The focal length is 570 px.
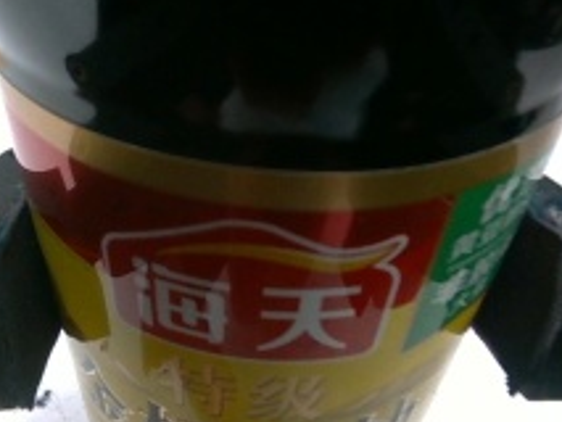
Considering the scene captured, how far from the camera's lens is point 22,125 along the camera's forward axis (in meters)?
0.061

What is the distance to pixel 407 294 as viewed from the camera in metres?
0.066

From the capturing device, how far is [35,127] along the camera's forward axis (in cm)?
5.9

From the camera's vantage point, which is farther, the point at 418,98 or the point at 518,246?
the point at 518,246

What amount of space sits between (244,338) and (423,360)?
0.087 feet

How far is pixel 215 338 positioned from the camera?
0.066m

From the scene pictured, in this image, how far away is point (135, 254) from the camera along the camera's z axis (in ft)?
0.200

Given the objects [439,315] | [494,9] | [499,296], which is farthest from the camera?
[499,296]

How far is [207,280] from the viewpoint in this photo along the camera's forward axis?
61mm

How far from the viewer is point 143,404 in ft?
0.255

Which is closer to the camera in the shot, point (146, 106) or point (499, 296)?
point (146, 106)

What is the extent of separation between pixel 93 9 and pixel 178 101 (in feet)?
0.033

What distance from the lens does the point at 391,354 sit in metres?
0.072

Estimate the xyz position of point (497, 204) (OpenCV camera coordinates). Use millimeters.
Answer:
(23, -1, 65)

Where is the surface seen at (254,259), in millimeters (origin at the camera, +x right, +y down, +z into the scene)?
(-3, 5, 59)

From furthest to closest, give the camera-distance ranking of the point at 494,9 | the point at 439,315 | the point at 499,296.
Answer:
the point at 499,296, the point at 439,315, the point at 494,9

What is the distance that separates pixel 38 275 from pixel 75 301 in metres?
0.012

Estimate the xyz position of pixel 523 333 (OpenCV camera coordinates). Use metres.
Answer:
(0.036, 0.019, 0.091)

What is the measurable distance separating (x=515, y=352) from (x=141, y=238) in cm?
6.4

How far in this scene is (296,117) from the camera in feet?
0.162

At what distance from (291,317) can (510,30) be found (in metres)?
0.035

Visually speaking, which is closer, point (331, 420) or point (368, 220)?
point (368, 220)

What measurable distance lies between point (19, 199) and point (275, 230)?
4.5 cm
